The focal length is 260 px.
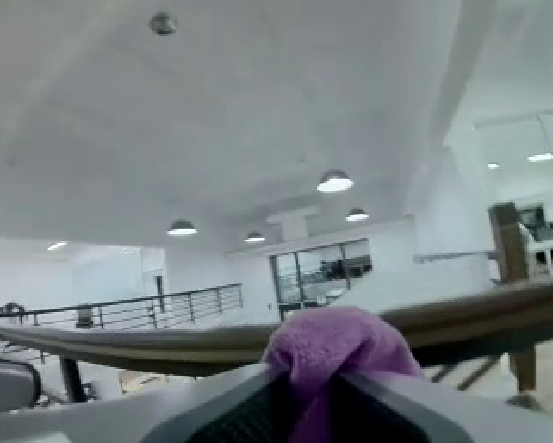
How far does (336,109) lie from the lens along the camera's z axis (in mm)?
3891

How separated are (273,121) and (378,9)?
7.464 ft

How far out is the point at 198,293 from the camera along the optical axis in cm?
690.6

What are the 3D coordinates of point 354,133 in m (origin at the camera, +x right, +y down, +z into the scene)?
(1.410, -1.655, 4.566)

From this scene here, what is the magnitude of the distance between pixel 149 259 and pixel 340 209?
5449mm

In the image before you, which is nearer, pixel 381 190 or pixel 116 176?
pixel 116 176

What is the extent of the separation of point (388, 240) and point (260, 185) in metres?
3.945

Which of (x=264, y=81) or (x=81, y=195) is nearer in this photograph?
(x=264, y=81)

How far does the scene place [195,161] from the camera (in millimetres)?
4980

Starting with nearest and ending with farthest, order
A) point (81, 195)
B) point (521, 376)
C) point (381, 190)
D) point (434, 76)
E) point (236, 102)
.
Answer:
point (521, 376) → point (434, 76) → point (236, 102) → point (81, 195) → point (381, 190)

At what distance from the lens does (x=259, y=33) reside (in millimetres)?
2541

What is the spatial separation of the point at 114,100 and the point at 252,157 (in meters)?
2.646

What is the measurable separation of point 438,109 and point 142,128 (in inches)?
157.19

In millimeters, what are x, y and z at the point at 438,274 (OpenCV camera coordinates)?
(1057, 348, 1478)

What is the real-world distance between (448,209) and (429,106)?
1.781m

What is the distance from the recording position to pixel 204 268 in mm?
7523

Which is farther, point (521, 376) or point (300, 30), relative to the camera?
point (300, 30)

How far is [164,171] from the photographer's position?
16.936 ft

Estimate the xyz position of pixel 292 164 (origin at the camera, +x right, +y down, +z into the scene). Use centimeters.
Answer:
(31.9, -122.6, 551.9)

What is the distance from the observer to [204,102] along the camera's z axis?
351.1 cm

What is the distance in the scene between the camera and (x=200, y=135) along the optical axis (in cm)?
421.9

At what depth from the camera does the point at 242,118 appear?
3.944 metres

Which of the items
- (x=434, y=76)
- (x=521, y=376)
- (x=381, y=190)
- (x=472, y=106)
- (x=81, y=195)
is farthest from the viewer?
(x=381, y=190)
